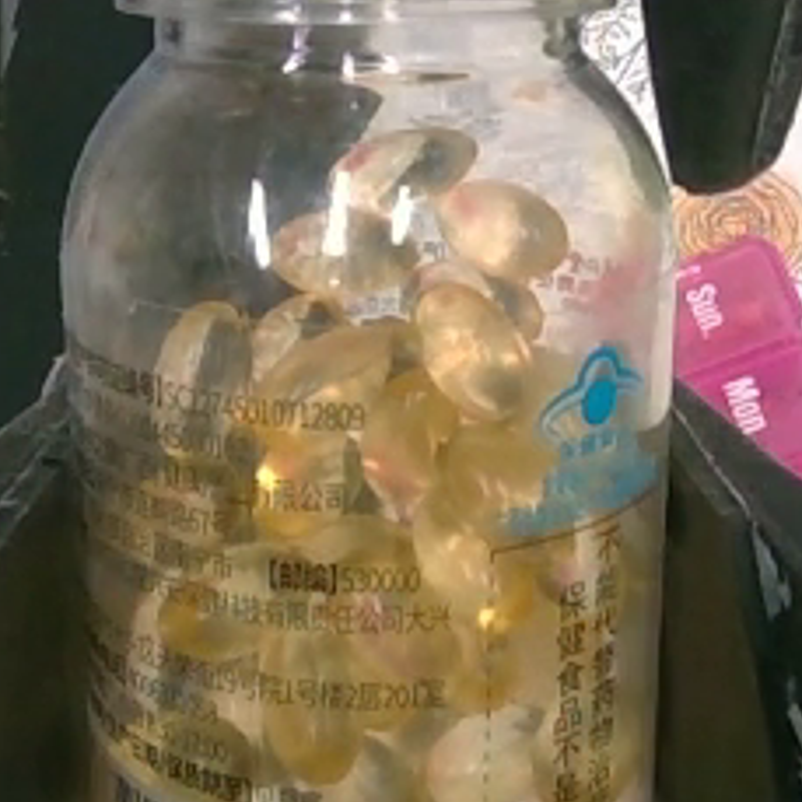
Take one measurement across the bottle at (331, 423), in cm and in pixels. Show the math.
Actual size ≈ 4.6 cm
Edges: (78, 423), (663, 423)
Size in the image = 663 − 78 = 585 px
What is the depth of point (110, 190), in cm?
10.4
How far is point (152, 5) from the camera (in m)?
0.104
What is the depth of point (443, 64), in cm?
9.9
